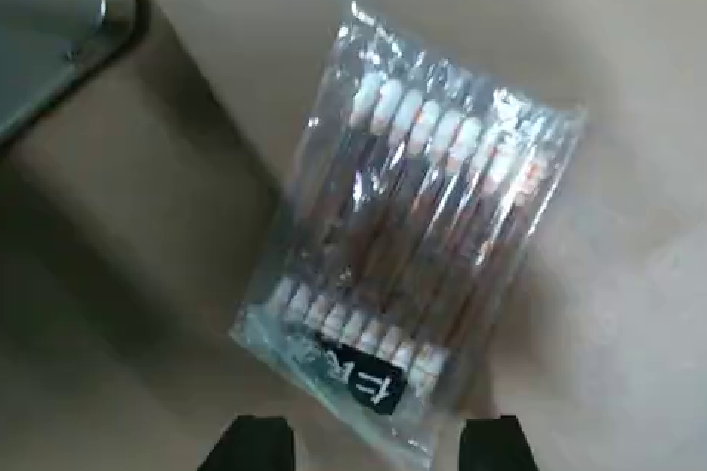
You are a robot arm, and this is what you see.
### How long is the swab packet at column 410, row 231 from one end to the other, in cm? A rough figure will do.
It's 11 cm long.

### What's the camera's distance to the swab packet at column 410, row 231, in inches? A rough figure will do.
7 in, roughly.

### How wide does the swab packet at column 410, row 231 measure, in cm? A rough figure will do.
7 cm

